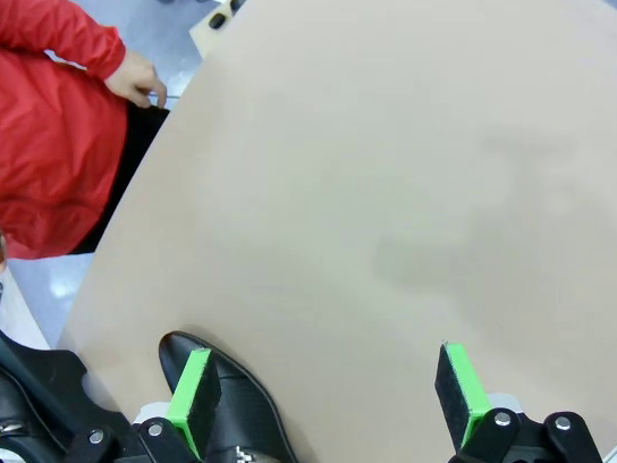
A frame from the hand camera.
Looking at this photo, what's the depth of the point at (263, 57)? Around 0.418 m.
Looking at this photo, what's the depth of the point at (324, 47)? 0.390 m.
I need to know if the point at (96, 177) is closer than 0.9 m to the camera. Yes.
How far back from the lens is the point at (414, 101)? I'd estimate 0.355 m.
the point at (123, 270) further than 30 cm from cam Yes.
